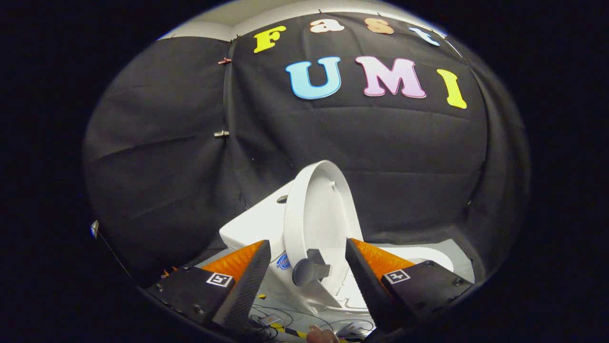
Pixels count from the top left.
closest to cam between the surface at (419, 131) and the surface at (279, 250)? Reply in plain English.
I'd say the surface at (279, 250).
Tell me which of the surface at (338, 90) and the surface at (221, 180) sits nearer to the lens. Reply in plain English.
The nearer one is the surface at (338, 90).
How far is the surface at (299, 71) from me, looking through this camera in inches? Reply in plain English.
The camera is 27.6 inches from the surface at (299, 71).
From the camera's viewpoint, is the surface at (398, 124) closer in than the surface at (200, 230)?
Yes
